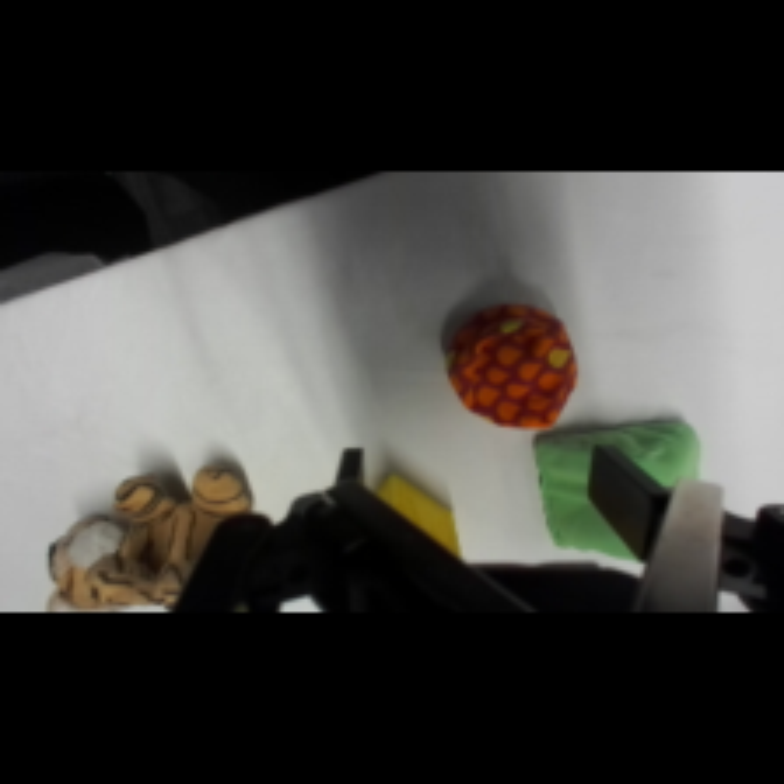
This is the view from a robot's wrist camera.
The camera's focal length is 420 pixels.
If this image were projected onto a thin screen and watched from behind the screen, would the yellow block near [421, 509] appear to the left or right of the tan plush toy? Answer: left
Is the tan plush toy's pixel column index in the image higher than the yellow block near [421, 509]'s? Answer: no
To tow the green block near [565, 491] closer to the centre of the photo, which side of it should the rope be tied to, left or right? Answer: left
